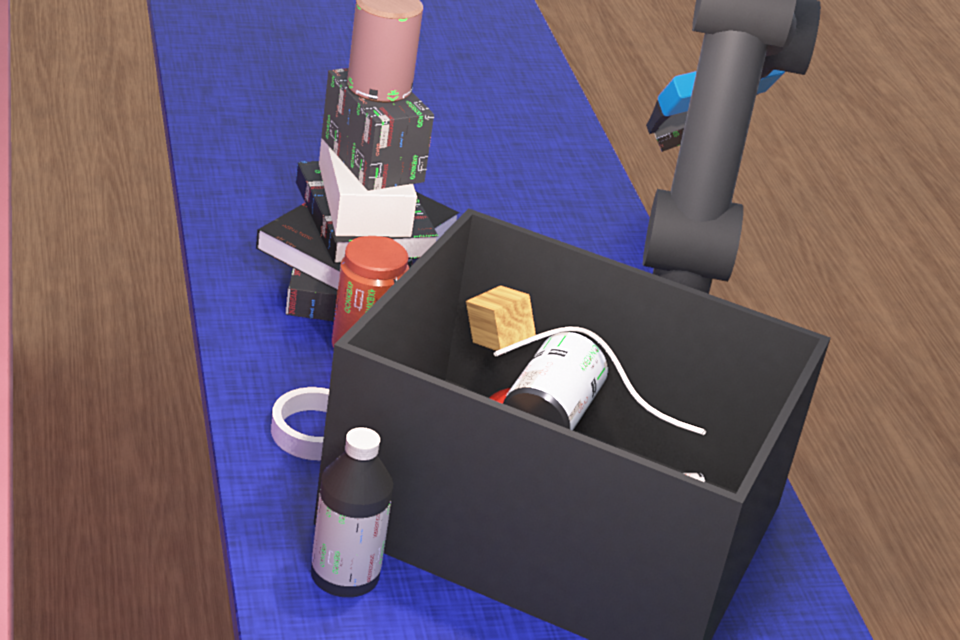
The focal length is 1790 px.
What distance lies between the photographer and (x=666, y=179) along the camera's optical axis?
13.932 feet

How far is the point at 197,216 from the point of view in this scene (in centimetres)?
220.8

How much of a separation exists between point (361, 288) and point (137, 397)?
144.6 cm

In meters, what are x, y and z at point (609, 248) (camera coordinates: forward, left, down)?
(2.283, -0.165, -0.091)

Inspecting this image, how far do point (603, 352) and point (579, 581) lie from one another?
1.019 ft

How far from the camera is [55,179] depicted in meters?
3.863

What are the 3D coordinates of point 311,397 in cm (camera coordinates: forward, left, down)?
(191.3, 18.0, 8.3)

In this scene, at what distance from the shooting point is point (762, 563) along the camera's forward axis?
1.821m

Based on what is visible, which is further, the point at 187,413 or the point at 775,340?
the point at 187,413

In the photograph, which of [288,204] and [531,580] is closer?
[531,580]

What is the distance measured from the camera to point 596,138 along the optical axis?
2523 mm

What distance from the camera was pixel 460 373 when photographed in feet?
6.514

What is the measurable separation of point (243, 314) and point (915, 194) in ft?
8.804

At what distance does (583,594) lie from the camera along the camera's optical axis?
167.0 cm

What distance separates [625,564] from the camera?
163.2cm

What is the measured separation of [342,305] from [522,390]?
29.3 cm

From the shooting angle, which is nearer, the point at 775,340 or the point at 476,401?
the point at 476,401
